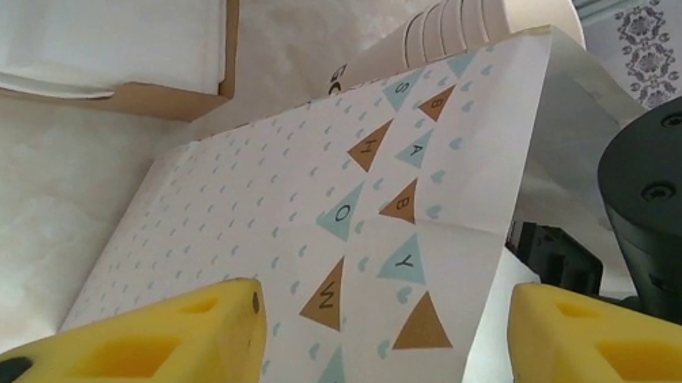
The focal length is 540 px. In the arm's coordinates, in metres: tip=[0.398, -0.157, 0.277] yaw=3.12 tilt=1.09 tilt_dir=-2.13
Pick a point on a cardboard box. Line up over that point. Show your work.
Cardboard box: pixel (143, 99)
Going straight down, the gripper lands at: (24, 325)
Offset right in the image ≈ 0.024 m
Offset up in the image ≈ 0.122 m
Image right, in the arm's axes = (cos(yaw), sin(yaw)) = (cos(3.12), sin(3.12)) = (-1.000, 0.022)
Image up, in the arm's axes = (-sin(yaw), cos(yaw)) = (-0.022, -1.000)
Move = offset right × image right + offset up × image up = 0.024 × (-1.000, 0.022) + 0.122 × (-0.022, -1.000) = (-0.027, -0.121) m
Goal = tip + move = (0.398, -0.157) + (-0.027, -0.121) = (0.371, -0.278) m
Length of the move = √((-0.027)² + (-0.121)²) = 0.124 m
Lined up to begin with (within 0.02 m)? 0.124 ≥ 0.02, so no
